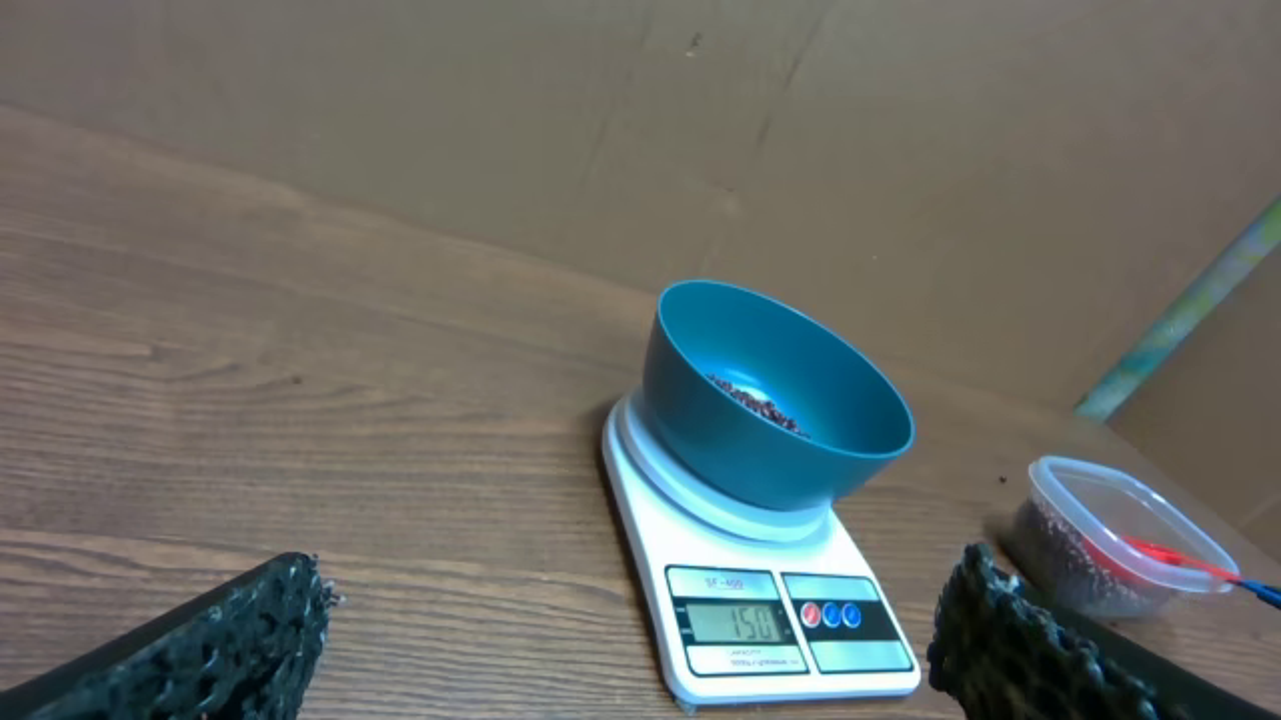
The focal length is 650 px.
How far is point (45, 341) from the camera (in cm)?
30.8
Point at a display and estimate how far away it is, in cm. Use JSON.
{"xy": [723, 623], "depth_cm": 30.9}
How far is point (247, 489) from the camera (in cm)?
28.5
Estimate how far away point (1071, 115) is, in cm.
68.5
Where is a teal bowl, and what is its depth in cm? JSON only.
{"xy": [727, 333], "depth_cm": 45.8}
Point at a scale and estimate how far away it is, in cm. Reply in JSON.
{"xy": [775, 623], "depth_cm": 32.3}
